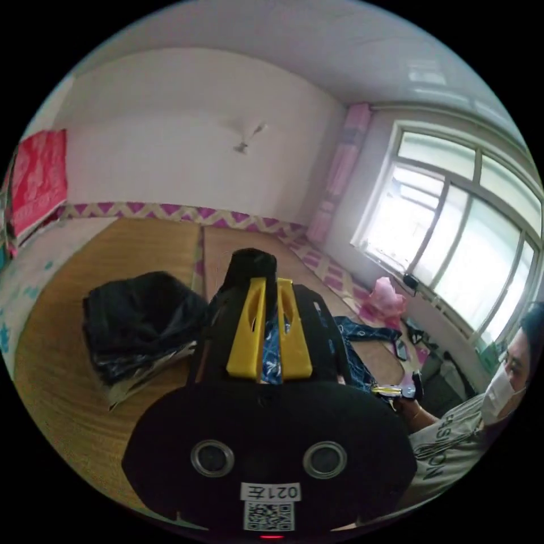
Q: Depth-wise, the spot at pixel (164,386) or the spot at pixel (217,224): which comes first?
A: spot at pixel (164,386)
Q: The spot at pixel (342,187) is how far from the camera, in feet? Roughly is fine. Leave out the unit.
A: 7
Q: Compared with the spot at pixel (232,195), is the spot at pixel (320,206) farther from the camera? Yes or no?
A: Yes.
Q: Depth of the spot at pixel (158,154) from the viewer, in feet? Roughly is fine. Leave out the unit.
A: 4
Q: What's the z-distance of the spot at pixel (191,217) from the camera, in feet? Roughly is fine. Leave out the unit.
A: 6
